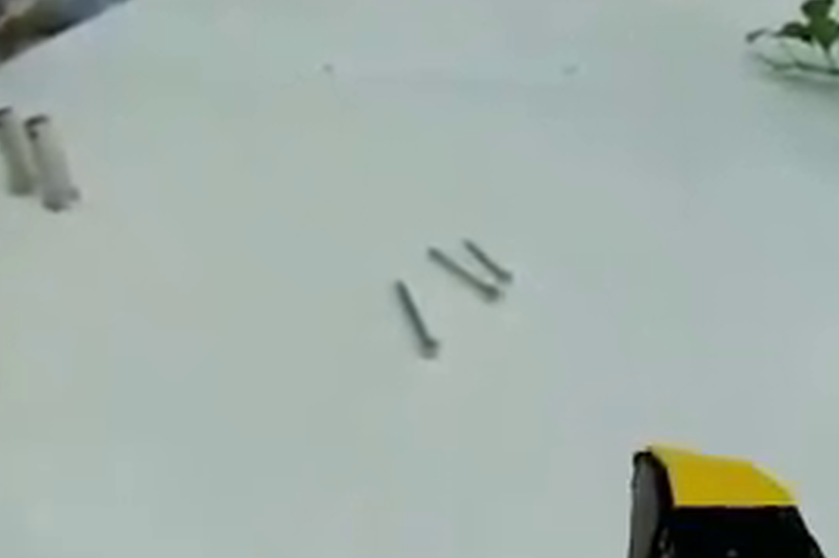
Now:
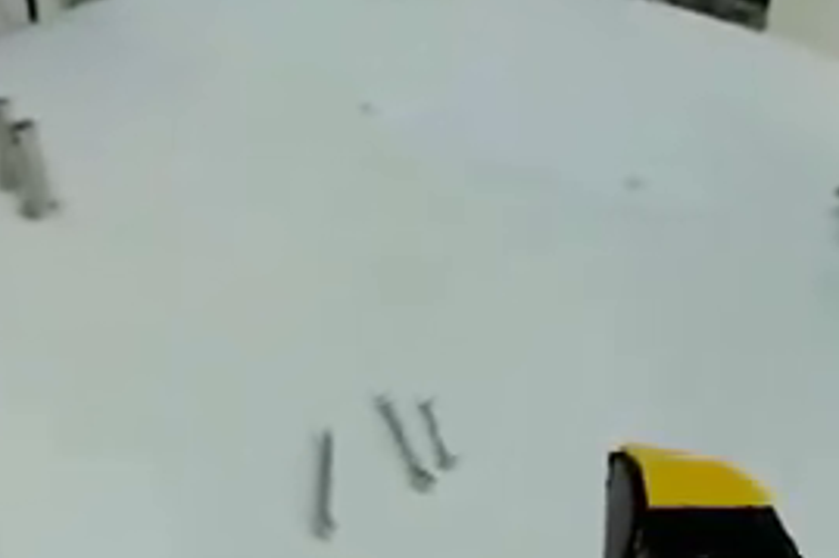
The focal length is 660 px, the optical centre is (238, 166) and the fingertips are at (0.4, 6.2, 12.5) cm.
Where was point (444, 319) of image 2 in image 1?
[455, 188]
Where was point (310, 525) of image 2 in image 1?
[412, 347]
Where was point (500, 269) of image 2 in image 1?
[485, 147]
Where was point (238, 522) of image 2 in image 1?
[349, 363]
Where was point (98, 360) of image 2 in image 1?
[168, 289]
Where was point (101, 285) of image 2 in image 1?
[145, 238]
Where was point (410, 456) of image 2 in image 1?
[473, 280]
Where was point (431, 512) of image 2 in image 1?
[506, 319]
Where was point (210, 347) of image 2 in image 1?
[266, 252]
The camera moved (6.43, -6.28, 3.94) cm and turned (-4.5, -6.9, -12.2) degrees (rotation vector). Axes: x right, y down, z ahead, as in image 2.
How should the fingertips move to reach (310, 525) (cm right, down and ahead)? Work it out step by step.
Same point in image 1: (412, 347)
Lens distortion: too large to triangulate
Depth ≈ 22.8 cm
Right of the camera ≈ 2.8 cm
Down from the camera ≈ 13.9 cm
Offset = (right, down, depth) - fingertips = (2.8, 13.9, 22.8) - (0.4, 6.2, 12.5) = (2.4, 7.7, 10.3) cm
Between the fingers? no
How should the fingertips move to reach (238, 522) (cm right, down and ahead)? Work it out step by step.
Same point in image 1: (349, 363)
Lens distortion: too large to triangulate
Depth ≈ 23.1 cm
Right of the camera ≈ 0.0 cm
Down from the camera ≈ 13.9 cm
Offset = (right, down, depth) - fingertips = (0.0, 13.9, 23.1) - (0.4, 6.2, 12.5) = (-0.4, 7.7, 10.6) cm
Between the fingers? no
